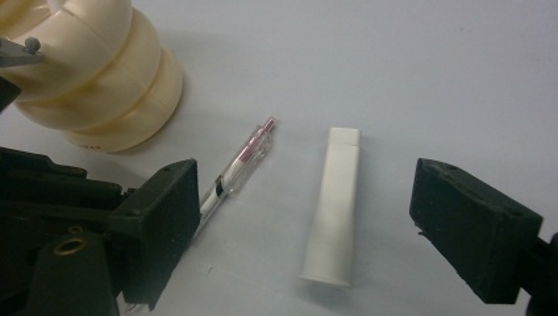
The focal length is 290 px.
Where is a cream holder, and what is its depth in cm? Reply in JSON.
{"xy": [91, 84], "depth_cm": 16.5}
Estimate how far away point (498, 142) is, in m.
0.168
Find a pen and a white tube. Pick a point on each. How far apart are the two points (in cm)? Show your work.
Pen: pixel (240, 163), depth ≈ 18.8 cm
White tube: pixel (336, 203), depth ≈ 15.0 cm
Offset in the image plane ≈ 5.9 cm
Depth offset = 18.8 - 15.0 = 3.8 cm
Total distance = √(offset in the image plane² + depth offset²) = √(5.9² + 3.8²) = 7.0 cm
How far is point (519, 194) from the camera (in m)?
0.154
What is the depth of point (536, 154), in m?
0.161
